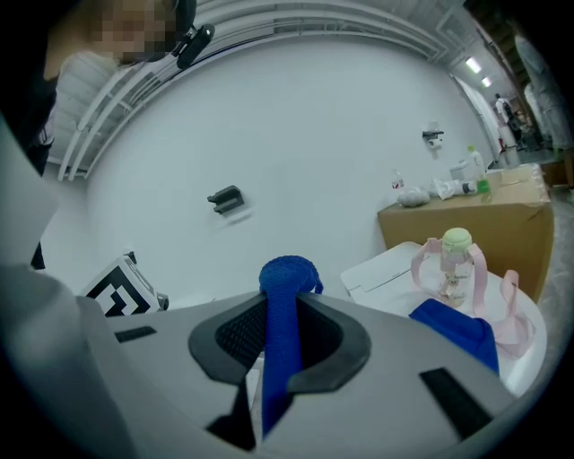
distance from the blue cloth at pixel (284, 273) to the spot at pixel (186, 186), in centimetres?

approximately 99.9 cm

Let me check the distance from the spot at pixel (189, 134) to the spot at pixel (352, 194). (in centimetres)

approximately 122.1 cm

What's the 3D distance the spot at pixel (279, 123) to the spot at pixel (339, 167), in centimetres?

approximately 47.8 cm

Distance of the blue cloth at pixel (284, 273) from the lens, in centimetres?

approximately 10.2 cm

